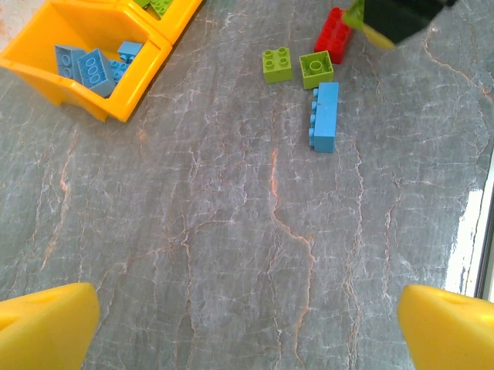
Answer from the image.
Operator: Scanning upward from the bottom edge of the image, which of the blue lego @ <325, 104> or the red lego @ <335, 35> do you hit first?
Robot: the blue lego
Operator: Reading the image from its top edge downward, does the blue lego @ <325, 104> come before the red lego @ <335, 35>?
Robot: no
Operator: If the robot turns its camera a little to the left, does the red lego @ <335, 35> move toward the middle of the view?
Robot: no
